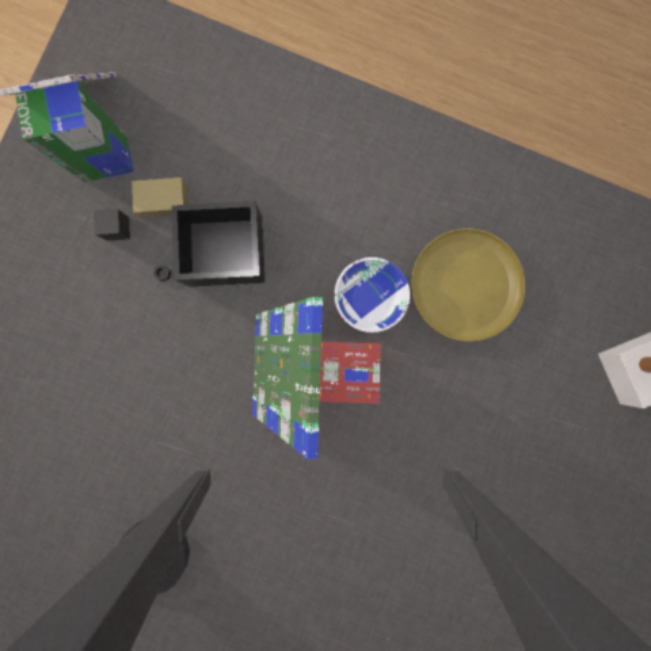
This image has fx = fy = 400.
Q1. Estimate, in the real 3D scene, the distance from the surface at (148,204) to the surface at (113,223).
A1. 50 millimeters.

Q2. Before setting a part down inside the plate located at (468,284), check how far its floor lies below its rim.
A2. 15 millimeters.

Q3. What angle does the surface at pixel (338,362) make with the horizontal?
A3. 0°.

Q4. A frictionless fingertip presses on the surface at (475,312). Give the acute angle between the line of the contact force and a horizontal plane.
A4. 90°.

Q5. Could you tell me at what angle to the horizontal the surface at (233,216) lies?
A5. 88°.

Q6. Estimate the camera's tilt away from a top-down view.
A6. 3°.

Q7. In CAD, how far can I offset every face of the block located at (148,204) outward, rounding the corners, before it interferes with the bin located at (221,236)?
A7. 7 millimeters.

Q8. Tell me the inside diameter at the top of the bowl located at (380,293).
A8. 90 millimeters.

